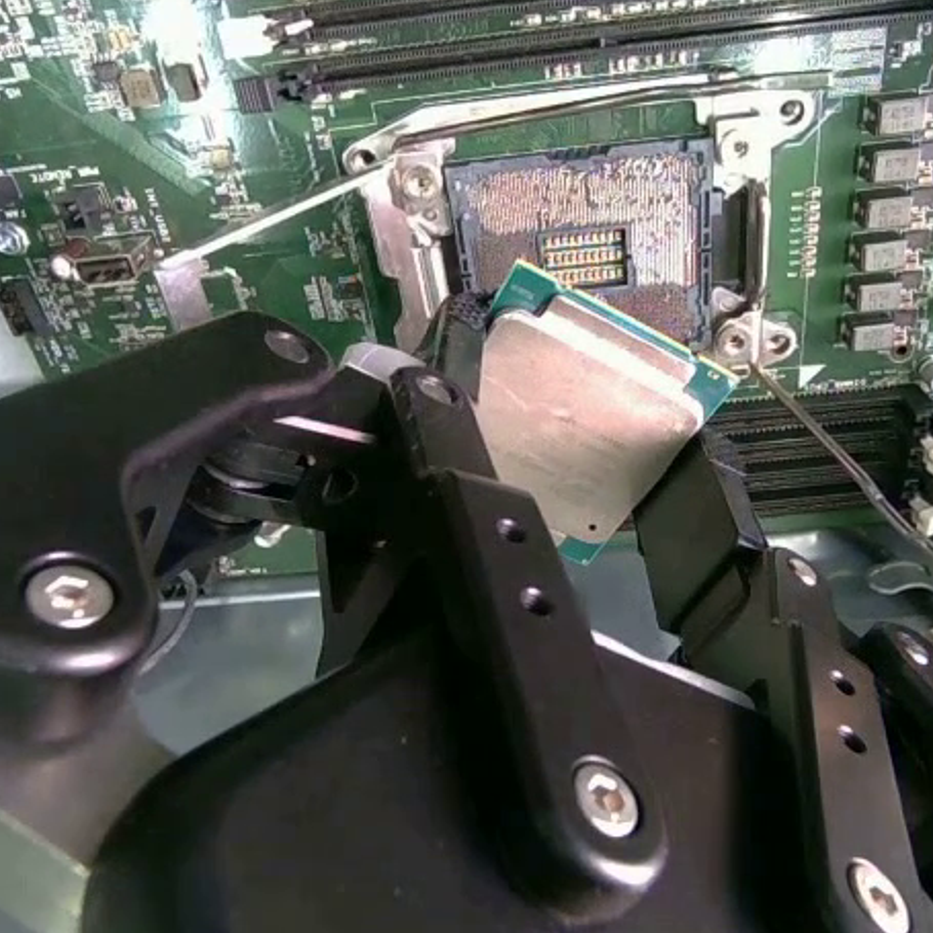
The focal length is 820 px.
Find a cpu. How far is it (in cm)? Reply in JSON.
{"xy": [585, 415], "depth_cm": 15.0}
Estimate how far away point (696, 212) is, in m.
0.185
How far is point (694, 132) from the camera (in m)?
0.177
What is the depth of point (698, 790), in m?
0.078
